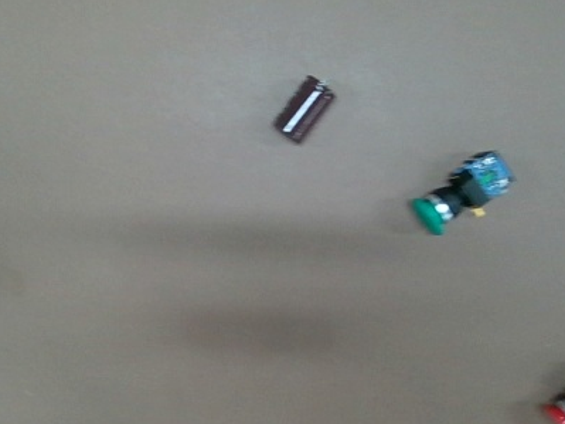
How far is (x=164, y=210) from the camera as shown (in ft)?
1.64

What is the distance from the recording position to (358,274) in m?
0.50

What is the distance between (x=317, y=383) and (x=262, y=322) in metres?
0.08

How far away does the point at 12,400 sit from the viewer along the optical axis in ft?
1.71

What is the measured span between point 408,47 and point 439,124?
0.07 m

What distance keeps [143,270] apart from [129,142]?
118 millimetres

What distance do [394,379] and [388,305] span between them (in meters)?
0.07

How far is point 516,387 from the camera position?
1.687 feet

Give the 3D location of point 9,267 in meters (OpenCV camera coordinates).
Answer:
(-0.262, 0.053, 0.505)

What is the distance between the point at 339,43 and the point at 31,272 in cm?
35.2

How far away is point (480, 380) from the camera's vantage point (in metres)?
0.51

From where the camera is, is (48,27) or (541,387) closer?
(48,27)

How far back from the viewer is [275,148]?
0.49 metres

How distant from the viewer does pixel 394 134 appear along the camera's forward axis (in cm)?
49.1

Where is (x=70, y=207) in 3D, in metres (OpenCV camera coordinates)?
(-0.198, -0.004, 0.499)

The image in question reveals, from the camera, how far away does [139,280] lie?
50.6cm

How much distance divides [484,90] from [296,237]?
20.5 centimetres

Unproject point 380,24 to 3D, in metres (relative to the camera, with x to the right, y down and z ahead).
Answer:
(0.082, -0.158, 0.481)

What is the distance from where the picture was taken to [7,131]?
1.614 ft
